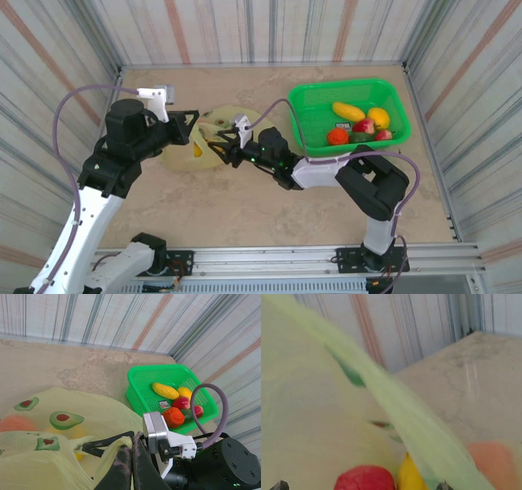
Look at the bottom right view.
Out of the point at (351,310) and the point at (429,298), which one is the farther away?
point at (429,298)
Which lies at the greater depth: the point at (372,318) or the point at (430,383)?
point at (372,318)
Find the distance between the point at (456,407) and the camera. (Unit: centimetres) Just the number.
43.2
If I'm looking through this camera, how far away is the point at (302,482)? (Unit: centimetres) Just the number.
31.1
